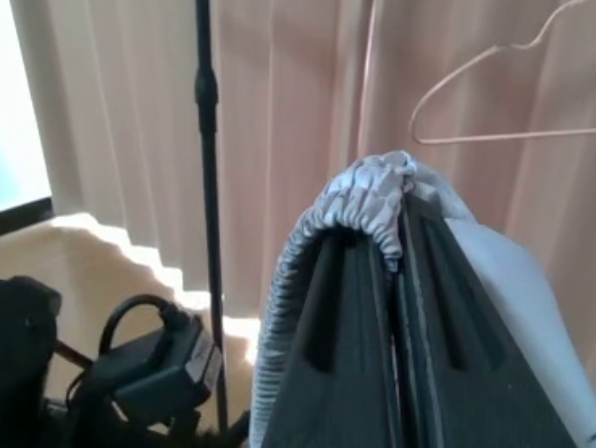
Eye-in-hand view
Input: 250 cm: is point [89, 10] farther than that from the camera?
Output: no
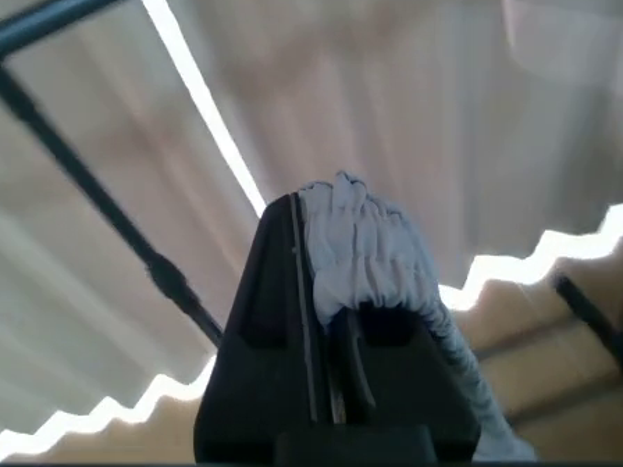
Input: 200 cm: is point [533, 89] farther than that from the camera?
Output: no
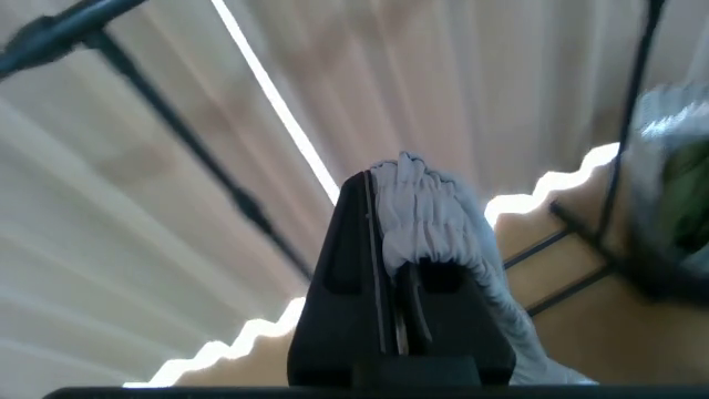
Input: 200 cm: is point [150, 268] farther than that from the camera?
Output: no
